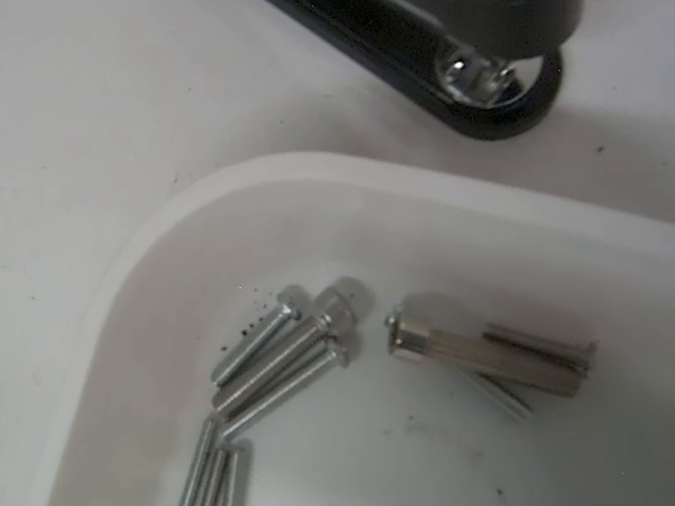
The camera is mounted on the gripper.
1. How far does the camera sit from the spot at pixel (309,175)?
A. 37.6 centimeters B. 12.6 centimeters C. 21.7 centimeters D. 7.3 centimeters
B. 12.6 centimeters
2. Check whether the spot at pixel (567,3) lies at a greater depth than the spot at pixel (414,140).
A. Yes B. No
B. No
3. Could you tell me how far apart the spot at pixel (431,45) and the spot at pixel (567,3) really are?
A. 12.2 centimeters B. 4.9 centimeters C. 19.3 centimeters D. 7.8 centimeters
B. 4.9 centimeters
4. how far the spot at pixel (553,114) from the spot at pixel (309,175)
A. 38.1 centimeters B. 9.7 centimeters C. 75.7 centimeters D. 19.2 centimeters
B. 9.7 centimeters
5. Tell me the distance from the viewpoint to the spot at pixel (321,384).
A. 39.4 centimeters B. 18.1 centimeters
B. 18.1 centimeters
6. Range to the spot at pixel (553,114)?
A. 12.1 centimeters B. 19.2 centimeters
B. 19.2 centimeters
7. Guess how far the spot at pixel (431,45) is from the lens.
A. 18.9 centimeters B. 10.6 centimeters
A. 18.9 centimeters
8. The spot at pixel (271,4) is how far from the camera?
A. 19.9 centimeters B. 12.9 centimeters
A. 19.9 centimeters
